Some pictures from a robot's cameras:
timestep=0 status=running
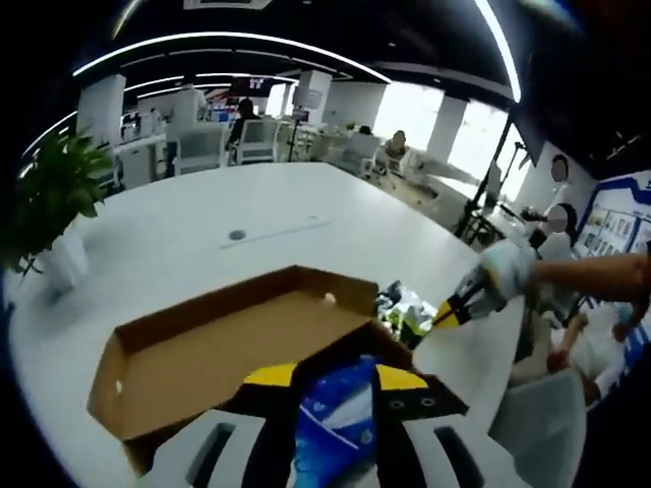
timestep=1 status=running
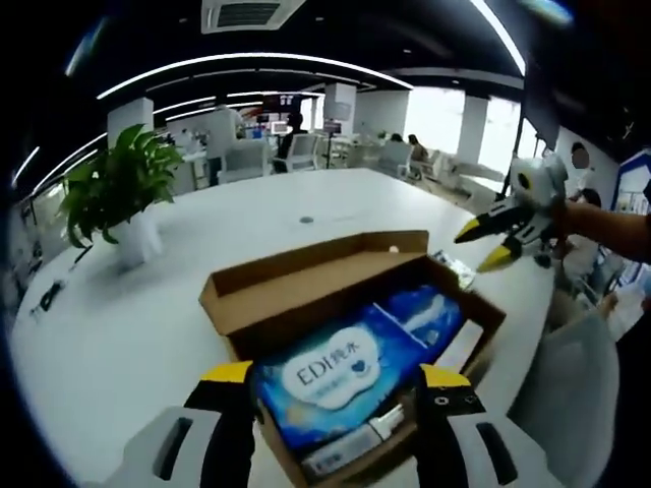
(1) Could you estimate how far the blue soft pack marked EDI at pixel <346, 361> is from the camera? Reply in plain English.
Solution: The blue soft pack marked EDI at pixel <346, 361> lies at roughly 214 mm from the camera.
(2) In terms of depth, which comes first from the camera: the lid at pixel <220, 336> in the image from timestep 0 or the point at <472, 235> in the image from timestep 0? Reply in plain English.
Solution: Depth-wise, of the lid at pixel <220, 336> in the image from timestep 0 and the point at <472, 235> in the image from timestep 0, the nearer is the lid at pixel <220, 336> in the image from timestep 0.
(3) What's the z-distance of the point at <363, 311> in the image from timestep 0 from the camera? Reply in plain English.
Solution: The point at <363, 311> in the image from timestep 0 appears at a camera distance of 244 mm.
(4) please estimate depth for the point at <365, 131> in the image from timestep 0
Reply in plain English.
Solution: The point at <365, 131> in the image from timestep 0 appears at a camera distance of 2968 mm.
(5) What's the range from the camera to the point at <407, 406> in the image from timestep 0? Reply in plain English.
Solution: The camera is separated from the point at <407, 406> in the image from timestep 0 by 62 mm.
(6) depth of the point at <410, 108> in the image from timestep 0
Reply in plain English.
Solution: In camera coordinates, the point at <410, 108> in the image from timestep 0 has a depth of 3667 mm.
